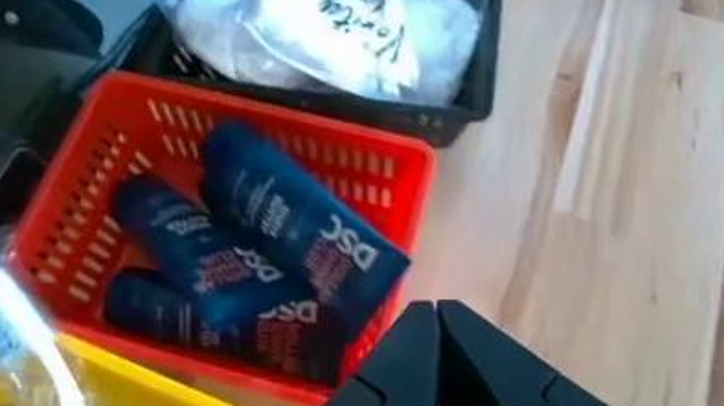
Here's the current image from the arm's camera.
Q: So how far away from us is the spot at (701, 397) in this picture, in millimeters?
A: 253
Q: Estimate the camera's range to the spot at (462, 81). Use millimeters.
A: 280
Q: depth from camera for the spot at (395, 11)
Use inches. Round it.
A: 10
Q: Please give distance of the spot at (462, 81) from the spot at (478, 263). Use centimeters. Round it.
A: 9
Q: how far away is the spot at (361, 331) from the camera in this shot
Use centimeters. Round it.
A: 23
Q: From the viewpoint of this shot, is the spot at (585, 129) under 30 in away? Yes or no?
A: Yes.
